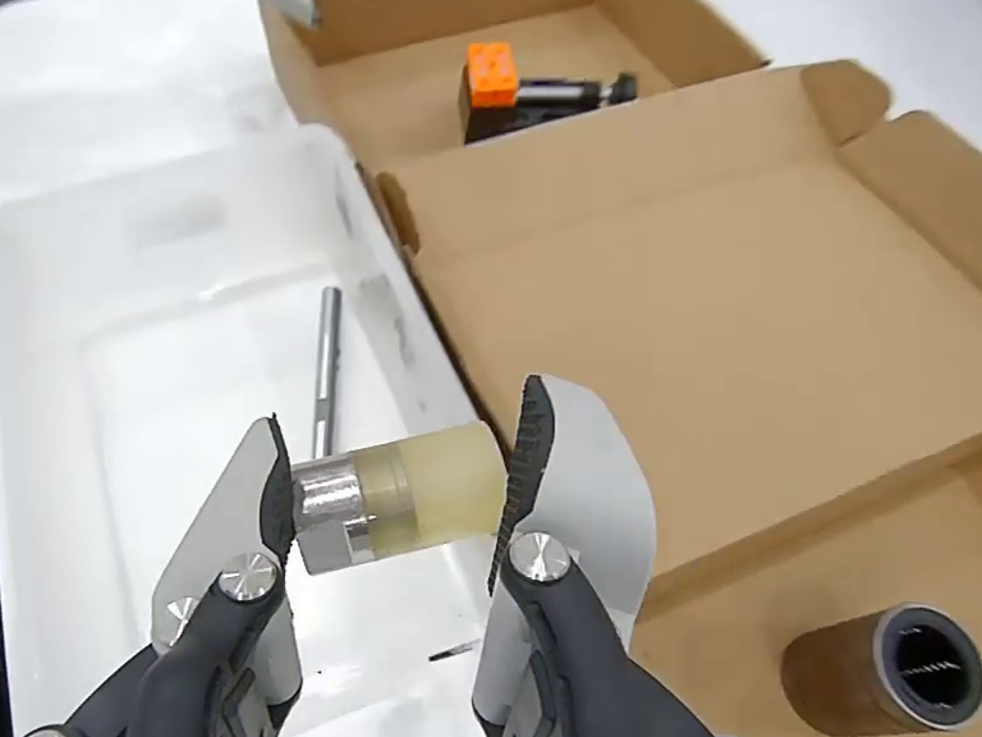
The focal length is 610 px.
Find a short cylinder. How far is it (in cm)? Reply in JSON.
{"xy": [397, 511], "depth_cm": 12.0}
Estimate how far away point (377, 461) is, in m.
0.124
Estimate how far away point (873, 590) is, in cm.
31.7
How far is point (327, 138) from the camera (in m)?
0.350
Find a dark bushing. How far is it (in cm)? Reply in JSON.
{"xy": [890, 664], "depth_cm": 23.8}
